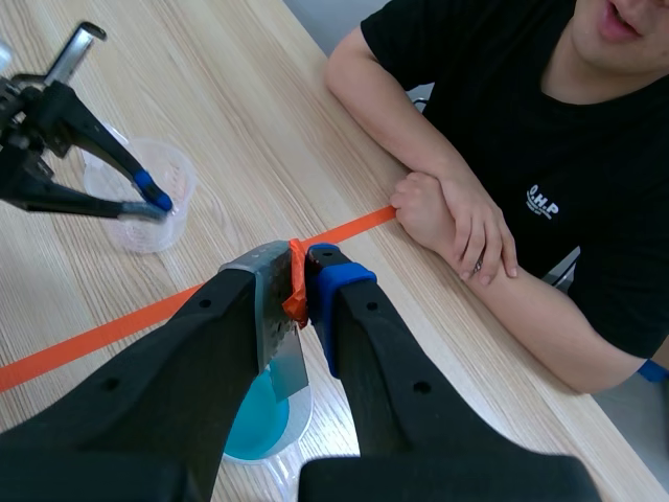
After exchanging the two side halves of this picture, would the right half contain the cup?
yes
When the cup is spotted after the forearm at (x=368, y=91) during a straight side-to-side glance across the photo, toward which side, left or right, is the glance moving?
left
